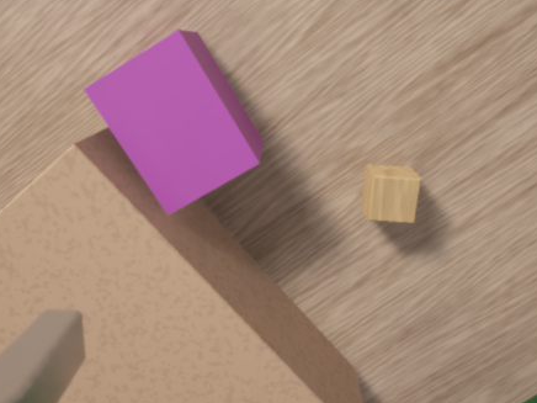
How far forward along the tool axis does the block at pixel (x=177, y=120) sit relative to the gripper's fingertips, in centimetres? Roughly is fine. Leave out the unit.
12

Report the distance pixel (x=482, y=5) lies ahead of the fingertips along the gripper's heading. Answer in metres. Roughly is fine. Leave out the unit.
0.17

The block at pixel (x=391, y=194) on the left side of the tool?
no

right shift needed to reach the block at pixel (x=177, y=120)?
no

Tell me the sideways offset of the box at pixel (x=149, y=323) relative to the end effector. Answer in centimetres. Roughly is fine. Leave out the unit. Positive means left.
7

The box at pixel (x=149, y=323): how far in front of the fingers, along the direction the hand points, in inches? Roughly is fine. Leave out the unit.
4

